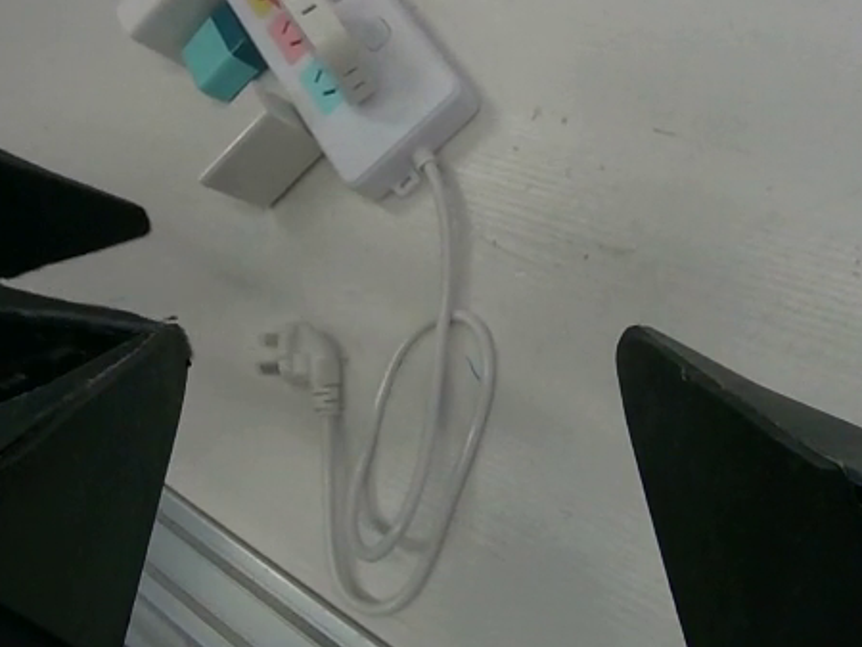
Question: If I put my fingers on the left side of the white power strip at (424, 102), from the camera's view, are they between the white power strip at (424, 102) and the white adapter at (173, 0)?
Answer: Yes

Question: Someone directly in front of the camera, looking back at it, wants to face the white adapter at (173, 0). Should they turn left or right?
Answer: Right

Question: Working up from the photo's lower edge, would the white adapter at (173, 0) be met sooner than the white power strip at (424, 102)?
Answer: No

